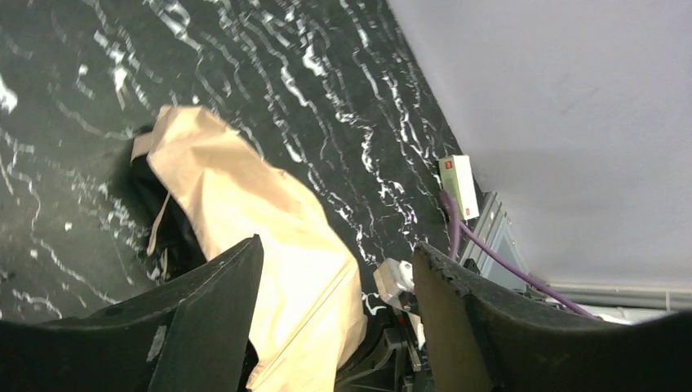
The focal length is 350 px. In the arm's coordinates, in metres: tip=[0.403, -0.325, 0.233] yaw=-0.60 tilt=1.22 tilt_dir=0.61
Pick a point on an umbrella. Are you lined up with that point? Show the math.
Umbrella: at (244, 197)
Spot straight below the gripper: (166, 255)
Gap right in the picture: about 0.025 m
Gap up in the picture: about 0.041 m
Picture right, in the arm's axes = (cos(yaw), sin(yaw)) = (cos(-0.60), sin(-0.60)) = (0.825, -0.565)
Picture up, in the arm's axes = (-sin(yaw), cos(yaw)) = (0.565, 0.825)
Move = gap right * picture right + gap up * picture up = 0.025 * (0.825, -0.565) + 0.041 * (0.565, 0.825) = (0.044, 0.020) m
Target = tip + move = (0.403, -0.325) + (0.044, 0.020) = (0.447, -0.305) m
Distance to move = sqrt(0.044^2 + 0.020^2) = 0.048 m
Lined up (within 0.02 m)? 0.048 >= 0.02, so no
